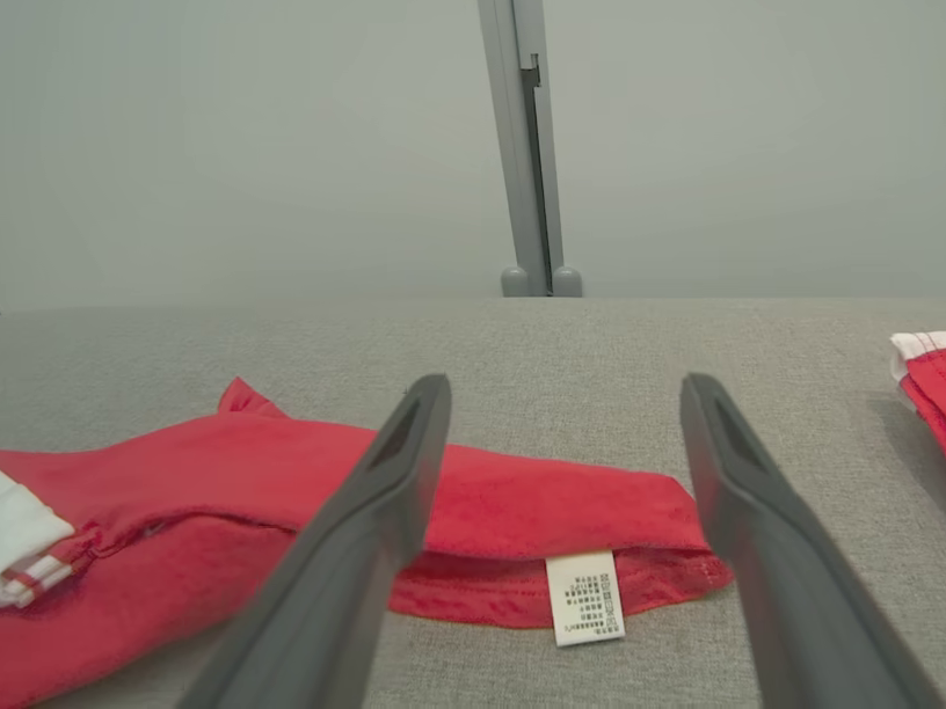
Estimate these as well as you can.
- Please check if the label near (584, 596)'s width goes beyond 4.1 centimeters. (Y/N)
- N
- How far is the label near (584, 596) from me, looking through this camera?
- It's about 210 millimeters away.
